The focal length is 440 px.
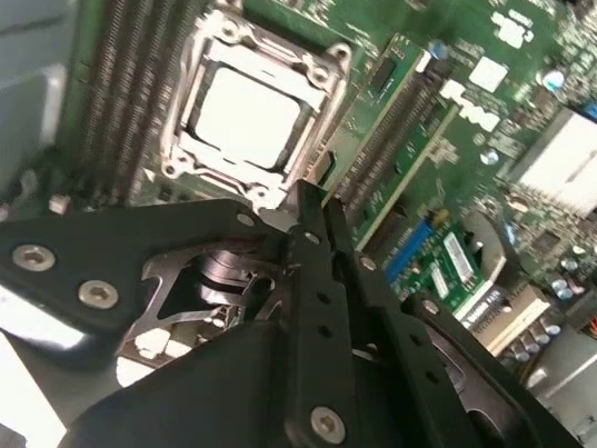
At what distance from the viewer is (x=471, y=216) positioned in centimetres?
21.9

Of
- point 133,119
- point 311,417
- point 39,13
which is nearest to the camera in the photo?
point 311,417

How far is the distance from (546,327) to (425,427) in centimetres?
24.6

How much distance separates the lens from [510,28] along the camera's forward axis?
7.91 inches

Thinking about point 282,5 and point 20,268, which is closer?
point 20,268

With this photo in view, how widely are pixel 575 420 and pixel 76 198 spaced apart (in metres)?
0.315

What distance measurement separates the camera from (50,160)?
0.244m

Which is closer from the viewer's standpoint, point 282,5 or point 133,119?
point 282,5

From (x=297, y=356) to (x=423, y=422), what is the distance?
0.079 feet

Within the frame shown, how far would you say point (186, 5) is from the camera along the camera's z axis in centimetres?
20.0

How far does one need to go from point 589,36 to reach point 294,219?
165 millimetres

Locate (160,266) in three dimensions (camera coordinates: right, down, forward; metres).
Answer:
(-0.030, 0.009, 0.094)

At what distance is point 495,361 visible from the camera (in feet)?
0.371

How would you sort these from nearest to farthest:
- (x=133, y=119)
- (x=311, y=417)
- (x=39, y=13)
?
(x=311, y=417) → (x=39, y=13) → (x=133, y=119)

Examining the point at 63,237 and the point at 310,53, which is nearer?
the point at 63,237

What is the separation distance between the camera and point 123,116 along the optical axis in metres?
0.228

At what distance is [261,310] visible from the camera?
112 millimetres

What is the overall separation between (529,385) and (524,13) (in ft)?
0.751

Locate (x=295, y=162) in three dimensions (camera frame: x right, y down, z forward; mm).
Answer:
(-2, -32, 234)

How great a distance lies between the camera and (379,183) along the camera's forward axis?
0.777ft

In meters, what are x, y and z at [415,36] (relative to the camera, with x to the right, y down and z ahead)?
(0.053, -0.086, 0.204)

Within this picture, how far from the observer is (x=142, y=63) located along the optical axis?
214 mm

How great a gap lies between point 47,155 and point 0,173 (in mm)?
40
